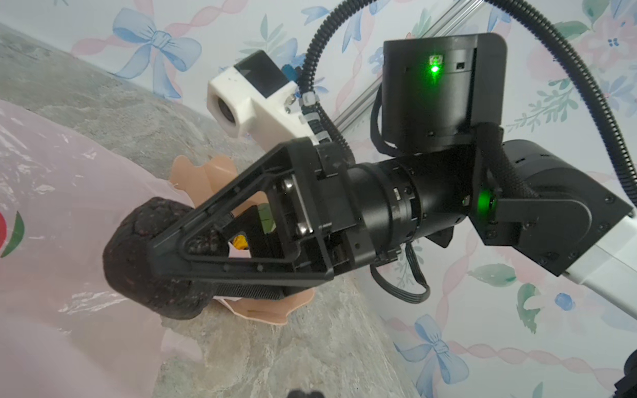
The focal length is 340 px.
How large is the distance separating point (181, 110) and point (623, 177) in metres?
0.636

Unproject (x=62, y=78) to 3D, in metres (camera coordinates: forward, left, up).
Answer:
(0.455, 0.343, 0.150)

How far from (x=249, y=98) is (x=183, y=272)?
110 millimetres

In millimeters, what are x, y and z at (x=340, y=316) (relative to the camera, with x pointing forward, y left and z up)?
(658, -41, -213)

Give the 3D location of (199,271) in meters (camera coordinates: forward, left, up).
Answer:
(0.142, 0.050, -0.029)

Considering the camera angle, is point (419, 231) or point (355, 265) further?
point (419, 231)

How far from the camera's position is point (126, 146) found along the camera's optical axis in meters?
0.474

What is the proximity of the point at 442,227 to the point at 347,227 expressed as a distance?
0.313ft

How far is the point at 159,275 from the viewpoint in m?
0.139

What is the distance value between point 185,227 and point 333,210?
0.066m

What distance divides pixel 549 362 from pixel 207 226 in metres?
0.757

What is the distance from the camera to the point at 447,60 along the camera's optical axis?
7.57 inches

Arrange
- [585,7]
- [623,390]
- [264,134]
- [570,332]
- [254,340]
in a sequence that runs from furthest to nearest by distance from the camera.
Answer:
[585,7] > [570,332] > [254,340] > [623,390] > [264,134]

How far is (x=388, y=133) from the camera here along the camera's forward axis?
226 mm

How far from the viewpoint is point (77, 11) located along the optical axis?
485 millimetres

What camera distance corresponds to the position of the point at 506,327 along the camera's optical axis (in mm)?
703

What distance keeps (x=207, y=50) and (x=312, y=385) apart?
1.834ft

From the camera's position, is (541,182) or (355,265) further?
(541,182)

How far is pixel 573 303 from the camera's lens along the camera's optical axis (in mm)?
649

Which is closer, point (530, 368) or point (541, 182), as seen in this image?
point (541, 182)

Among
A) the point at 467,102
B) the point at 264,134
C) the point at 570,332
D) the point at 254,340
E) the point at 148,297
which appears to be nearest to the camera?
the point at 148,297

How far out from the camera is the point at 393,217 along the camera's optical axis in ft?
0.663

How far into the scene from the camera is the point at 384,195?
0.205 metres
